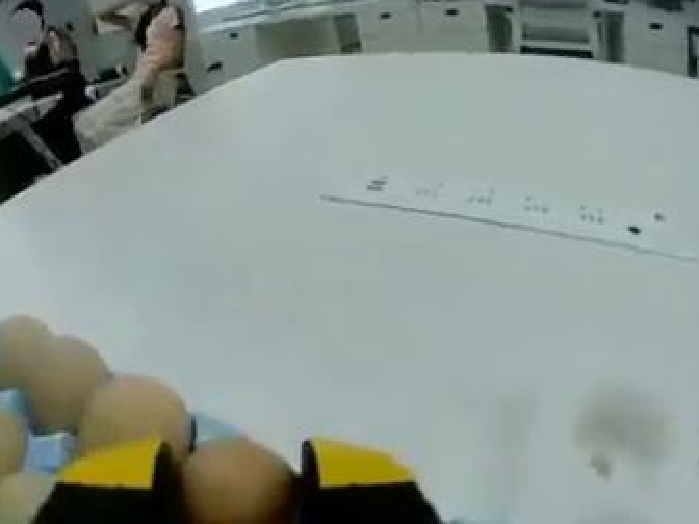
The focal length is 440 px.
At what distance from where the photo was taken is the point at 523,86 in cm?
54.2

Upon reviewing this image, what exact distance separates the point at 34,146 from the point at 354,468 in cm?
215.4

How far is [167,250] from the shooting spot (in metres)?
0.30

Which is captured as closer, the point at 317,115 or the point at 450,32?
the point at 317,115

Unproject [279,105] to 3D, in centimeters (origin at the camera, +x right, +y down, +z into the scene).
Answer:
(-9.3, -22.5, 59.2)

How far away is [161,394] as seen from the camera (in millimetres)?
127

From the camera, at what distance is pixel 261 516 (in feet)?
0.28

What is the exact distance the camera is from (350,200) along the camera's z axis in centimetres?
33.0

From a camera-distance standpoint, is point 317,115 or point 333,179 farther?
point 317,115

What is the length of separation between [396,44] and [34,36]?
219.9 cm

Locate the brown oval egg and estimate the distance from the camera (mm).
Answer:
(238,506), 83 mm

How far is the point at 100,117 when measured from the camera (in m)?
1.72

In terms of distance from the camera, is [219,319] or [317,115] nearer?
[219,319]

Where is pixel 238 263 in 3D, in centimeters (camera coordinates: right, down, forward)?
(-7.2, 0.1, 27.7)

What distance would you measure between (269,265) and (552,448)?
19.5 cm

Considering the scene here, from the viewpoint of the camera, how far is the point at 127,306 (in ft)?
0.82

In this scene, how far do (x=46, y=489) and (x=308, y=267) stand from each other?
19.6 cm

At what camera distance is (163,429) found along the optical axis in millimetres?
118
